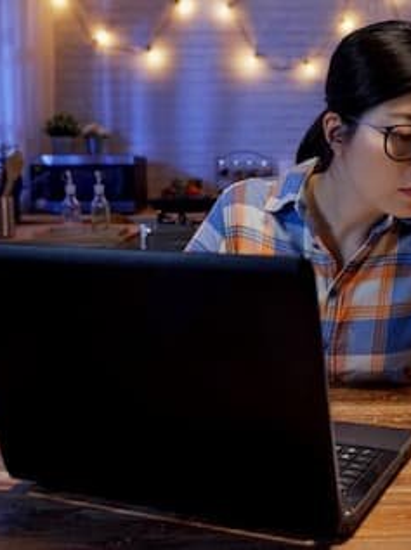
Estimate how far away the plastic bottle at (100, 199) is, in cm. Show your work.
Opposite edges: (100, 171), (100, 226)
True size ≈ 22.0 cm
Apparent size = 226 - 171 = 55 px
Focal length ≈ 850 px
Distance = focal length · true size / apparent size = 850 · 22.0 / 55 = 340.0 cm
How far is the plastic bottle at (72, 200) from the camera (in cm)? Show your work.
Opposite edges: (69, 169), (69, 222)
True size ≈ 20.6 cm
Apparent size = 222 - 169 = 53 px
Distance = focal length · true size / apparent size = 850 · 20.6 / 53 = 330.4 cm
